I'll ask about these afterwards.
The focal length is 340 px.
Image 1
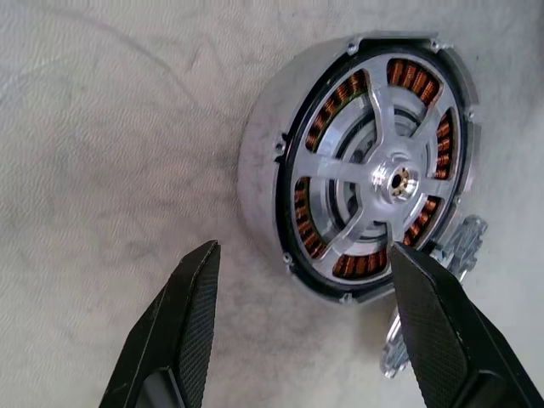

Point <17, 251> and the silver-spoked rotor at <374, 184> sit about 118 mm from each other.
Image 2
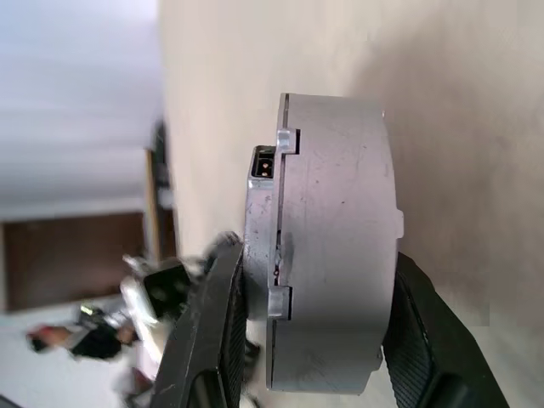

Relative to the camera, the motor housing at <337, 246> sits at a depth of 69 mm.
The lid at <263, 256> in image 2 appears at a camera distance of 77 mm.
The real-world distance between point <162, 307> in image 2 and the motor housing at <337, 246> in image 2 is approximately 188 mm.
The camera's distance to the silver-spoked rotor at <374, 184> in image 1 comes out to 123 mm.
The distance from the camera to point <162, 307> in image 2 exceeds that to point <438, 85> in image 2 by 111 mm.
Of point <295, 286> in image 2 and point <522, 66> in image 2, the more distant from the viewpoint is point <522, 66> in image 2.
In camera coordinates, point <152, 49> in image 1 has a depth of 105 mm.
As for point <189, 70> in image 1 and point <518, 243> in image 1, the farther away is point <518, 243> in image 1.
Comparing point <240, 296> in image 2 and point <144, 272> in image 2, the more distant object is point <144, 272> in image 2.
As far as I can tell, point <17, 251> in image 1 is 99 mm from the camera.
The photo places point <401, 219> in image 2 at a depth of 70 mm.
